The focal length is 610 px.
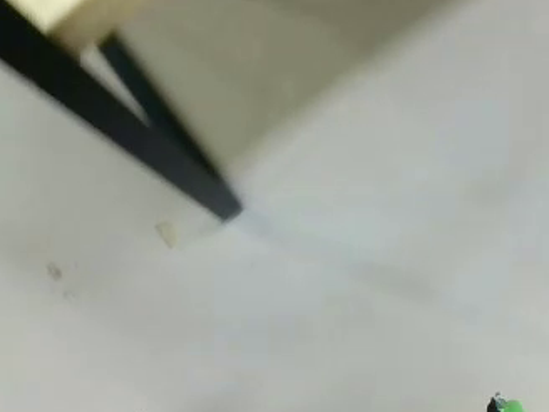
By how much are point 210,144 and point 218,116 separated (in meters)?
0.01

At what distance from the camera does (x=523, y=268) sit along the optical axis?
244 mm

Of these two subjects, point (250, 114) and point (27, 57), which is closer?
point (27, 57)

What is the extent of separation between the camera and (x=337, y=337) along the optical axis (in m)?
0.25

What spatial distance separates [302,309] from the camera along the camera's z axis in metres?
0.26

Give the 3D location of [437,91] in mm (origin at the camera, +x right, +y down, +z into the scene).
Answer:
(74, -52, 266)

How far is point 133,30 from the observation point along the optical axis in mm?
300

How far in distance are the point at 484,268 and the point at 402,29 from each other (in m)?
0.12

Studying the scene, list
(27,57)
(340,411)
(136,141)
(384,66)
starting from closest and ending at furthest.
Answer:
(27,57) → (136,141) → (340,411) → (384,66)

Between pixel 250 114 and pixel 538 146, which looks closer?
pixel 538 146

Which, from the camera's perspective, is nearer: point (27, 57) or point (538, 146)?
point (27, 57)

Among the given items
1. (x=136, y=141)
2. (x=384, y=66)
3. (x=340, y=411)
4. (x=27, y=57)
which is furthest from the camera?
(x=384, y=66)

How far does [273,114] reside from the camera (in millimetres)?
277

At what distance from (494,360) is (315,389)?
7.7 centimetres

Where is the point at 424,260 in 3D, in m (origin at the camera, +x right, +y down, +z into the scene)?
(0.064, 0.023, 0.252)

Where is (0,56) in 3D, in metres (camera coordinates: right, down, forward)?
(-0.053, -0.030, 0.109)

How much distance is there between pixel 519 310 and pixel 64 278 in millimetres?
208

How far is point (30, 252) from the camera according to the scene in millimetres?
284

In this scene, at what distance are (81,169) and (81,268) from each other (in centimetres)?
4.9

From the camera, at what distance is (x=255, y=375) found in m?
0.25

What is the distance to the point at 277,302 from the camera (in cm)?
25.9

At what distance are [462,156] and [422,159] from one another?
1.8cm

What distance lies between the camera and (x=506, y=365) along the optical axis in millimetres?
237
